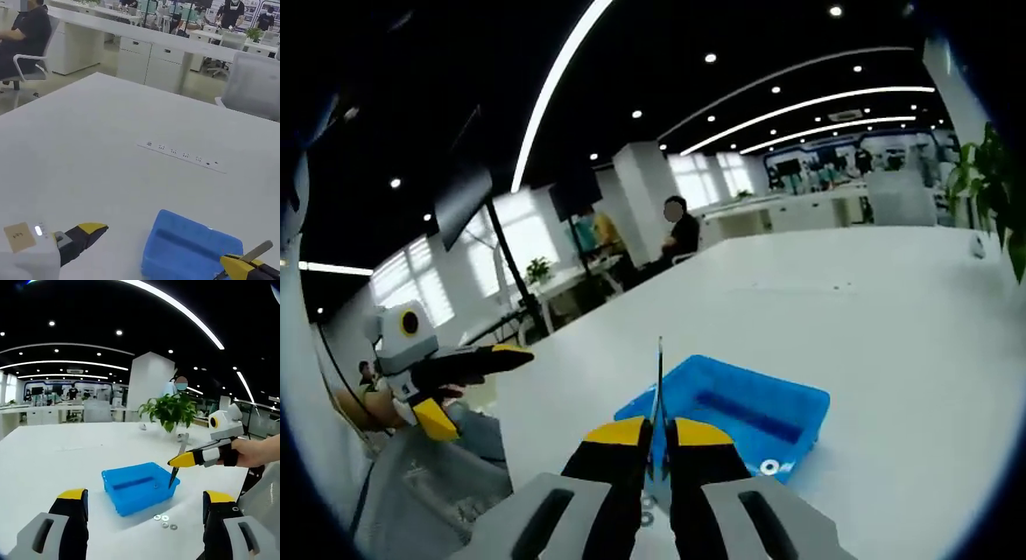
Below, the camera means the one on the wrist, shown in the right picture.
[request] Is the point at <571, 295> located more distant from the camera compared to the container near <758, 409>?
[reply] yes
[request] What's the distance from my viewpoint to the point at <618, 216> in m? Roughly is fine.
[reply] That's 4.5m.
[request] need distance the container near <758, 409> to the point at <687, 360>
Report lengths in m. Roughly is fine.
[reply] ~0.1m
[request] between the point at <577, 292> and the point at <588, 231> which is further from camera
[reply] My answer is the point at <577, 292>.
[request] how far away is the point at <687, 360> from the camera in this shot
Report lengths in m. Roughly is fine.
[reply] I'd say 0.3m.
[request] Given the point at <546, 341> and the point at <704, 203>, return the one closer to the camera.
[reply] It's the point at <546, 341>.
